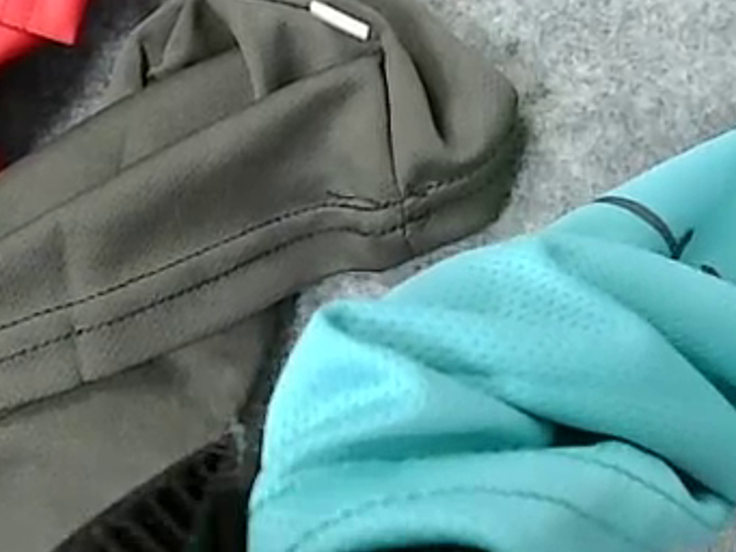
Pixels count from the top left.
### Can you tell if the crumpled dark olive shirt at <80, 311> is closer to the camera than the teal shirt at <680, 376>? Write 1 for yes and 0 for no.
0

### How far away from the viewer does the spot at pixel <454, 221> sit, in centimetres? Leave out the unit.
23.6

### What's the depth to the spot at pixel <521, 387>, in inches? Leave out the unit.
4.8

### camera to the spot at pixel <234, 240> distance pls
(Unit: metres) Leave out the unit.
0.227

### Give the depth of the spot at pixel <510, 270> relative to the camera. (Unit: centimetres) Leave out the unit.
12.7

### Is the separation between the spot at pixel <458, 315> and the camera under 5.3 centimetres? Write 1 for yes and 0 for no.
0

